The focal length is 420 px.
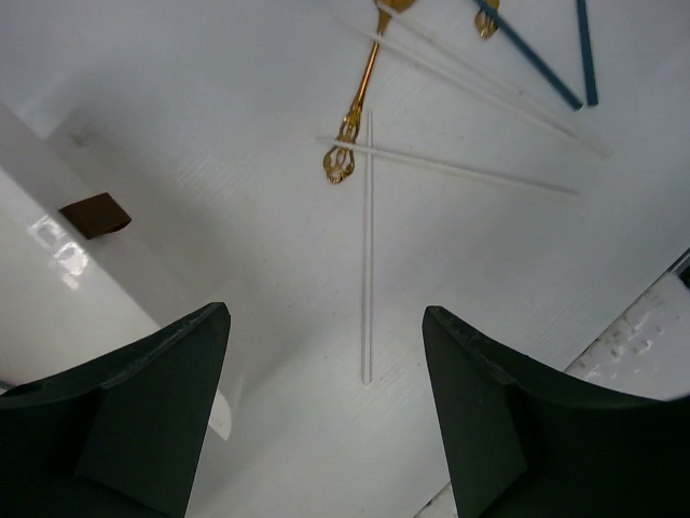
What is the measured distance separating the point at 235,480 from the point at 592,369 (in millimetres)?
349

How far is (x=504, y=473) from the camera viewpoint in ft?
0.252

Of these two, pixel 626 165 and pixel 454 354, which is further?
pixel 626 165

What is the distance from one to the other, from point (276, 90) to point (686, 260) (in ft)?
1.304

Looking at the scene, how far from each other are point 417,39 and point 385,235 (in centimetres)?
16.3

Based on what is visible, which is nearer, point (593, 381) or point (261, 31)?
point (261, 31)

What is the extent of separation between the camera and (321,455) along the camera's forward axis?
15.24 inches

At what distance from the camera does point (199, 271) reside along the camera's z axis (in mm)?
356

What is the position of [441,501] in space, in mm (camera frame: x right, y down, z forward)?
(97, 226, 401)

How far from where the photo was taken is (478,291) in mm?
377

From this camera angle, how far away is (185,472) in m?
0.112

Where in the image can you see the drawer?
(55, 271)

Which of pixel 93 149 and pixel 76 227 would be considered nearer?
pixel 76 227

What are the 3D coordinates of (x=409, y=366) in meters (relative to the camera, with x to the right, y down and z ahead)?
(0.062, 0.091, 0.382)

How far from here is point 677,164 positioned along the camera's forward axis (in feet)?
1.228

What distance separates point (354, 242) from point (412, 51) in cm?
16.4

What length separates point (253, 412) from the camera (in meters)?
0.377

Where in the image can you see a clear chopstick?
(367, 271)

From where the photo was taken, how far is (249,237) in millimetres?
355
